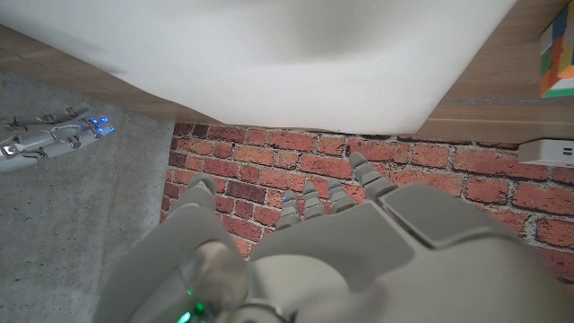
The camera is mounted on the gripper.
quick q: the surface at (169,190) farther from cam than the surface at (404,126)? Write 1 for yes and 0 for no. Answer: 1
What's the difference between how far the surface at (70,260) is and how far the surface at (247,82) is from the camera? Round it. Answer: Approximately 38 cm.
Depth of the surface at (235,93) from the viewer? Round it. Answer: Maybe 42 cm.
Determine whether the surface at (63,21) or the surface at (58,211) is closer to the camera. Answer: The nearer one is the surface at (63,21).
Tell me the distance between the surface at (247,82) and the surface at (63,21). Round it. Answer: approx 25 cm
